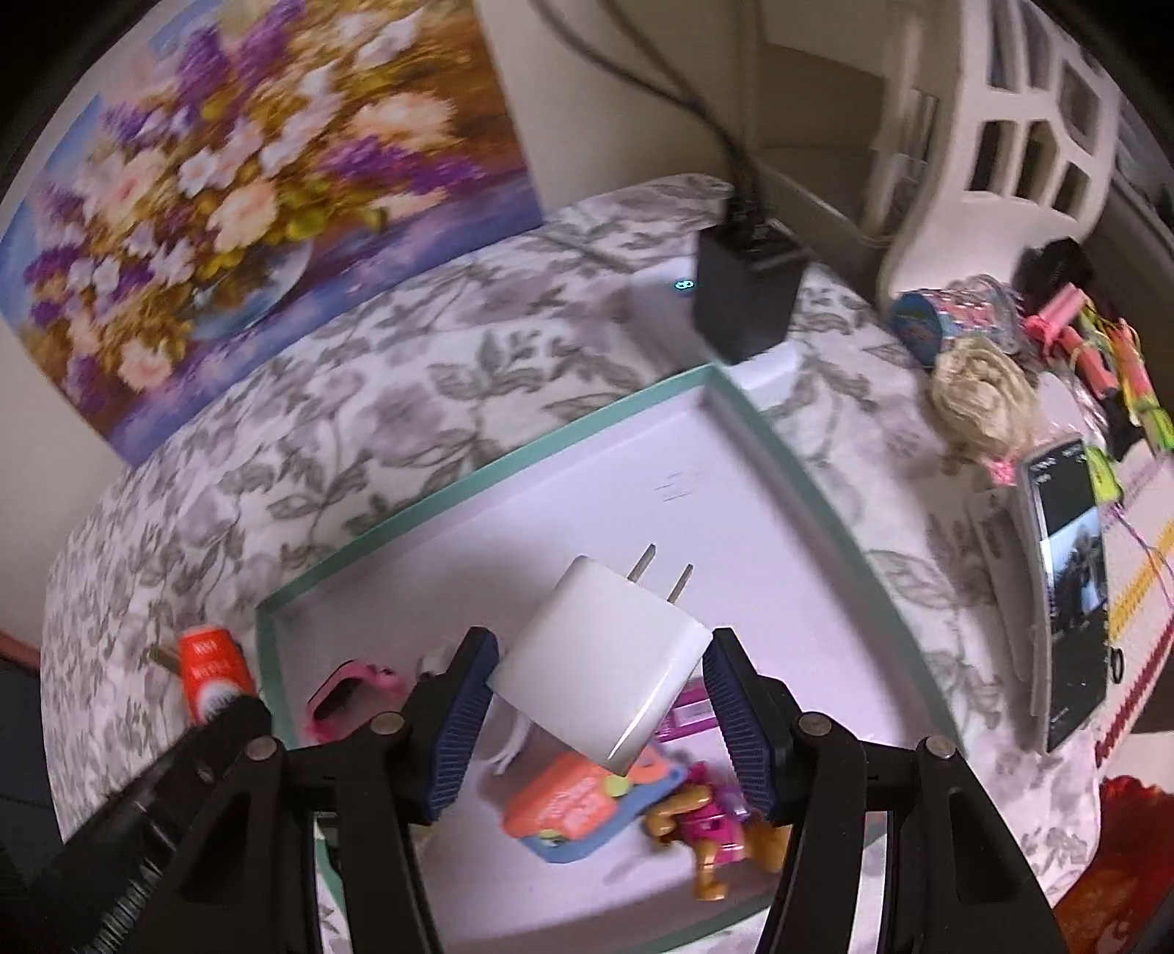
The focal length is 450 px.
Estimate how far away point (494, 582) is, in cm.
22.0
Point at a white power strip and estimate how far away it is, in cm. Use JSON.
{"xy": [658, 293], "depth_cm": 25.0}
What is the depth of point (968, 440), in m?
0.213
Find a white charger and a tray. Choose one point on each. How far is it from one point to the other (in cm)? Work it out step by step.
White charger: at (605, 657), depth ≈ 9.7 cm
Tray: at (682, 468), depth ≈ 23.0 cm
Difference across the image ≈ 7.1 cm
Depth difference = 23.0 − 9.7 = 13.3 cm
Straight-line distance = √(difference across the image² + depth difference²) = √(7.1² + 13.3²) = 15.1 cm
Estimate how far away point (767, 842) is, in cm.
12.6
